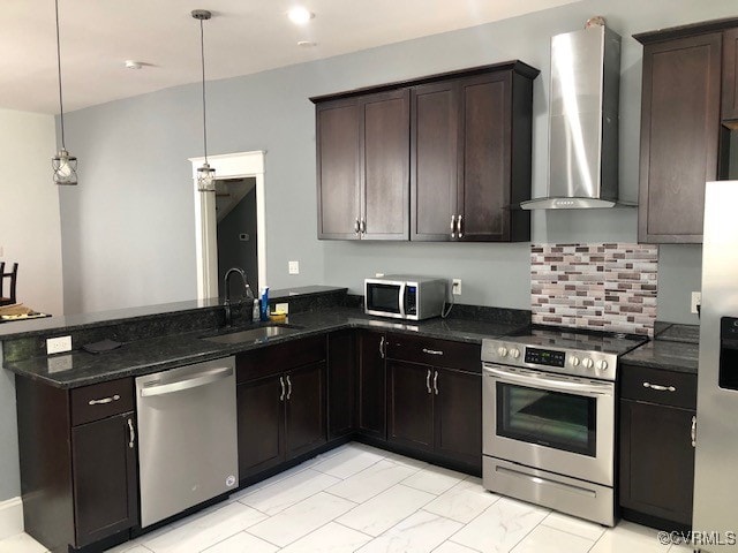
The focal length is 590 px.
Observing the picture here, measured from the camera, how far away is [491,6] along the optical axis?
11.9ft

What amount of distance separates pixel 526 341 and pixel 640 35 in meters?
1.67

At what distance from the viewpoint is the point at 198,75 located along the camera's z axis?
531cm

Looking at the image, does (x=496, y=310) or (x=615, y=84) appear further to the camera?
(x=496, y=310)

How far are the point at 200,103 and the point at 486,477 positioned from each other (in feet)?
13.8

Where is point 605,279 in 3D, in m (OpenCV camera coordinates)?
(1.41, 0.02, 3.52)

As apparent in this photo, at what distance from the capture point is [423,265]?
4.34 metres

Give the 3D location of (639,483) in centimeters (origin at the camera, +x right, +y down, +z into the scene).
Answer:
(133, 102, 291)

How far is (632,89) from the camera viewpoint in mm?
3377

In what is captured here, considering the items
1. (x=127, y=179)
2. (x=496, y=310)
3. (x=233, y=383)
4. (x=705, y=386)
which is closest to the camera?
(x=705, y=386)

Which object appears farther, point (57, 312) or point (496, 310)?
point (57, 312)

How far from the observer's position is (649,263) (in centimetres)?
336

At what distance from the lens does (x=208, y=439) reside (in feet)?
10.1

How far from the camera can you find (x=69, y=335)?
10.1 feet

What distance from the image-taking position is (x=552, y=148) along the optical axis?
3350mm

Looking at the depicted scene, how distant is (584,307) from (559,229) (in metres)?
0.50

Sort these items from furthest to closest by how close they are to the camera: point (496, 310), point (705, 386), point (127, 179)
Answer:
point (127, 179) → point (496, 310) → point (705, 386)

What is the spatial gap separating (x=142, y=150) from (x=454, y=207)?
3.81 m

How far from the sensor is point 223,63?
4902 millimetres

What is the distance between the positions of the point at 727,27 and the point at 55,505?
3823 millimetres

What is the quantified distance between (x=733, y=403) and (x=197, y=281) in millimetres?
4570

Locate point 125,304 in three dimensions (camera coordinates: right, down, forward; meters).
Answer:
(-2.66, 0.31, 6.46)

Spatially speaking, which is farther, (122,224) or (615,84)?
(122,224)
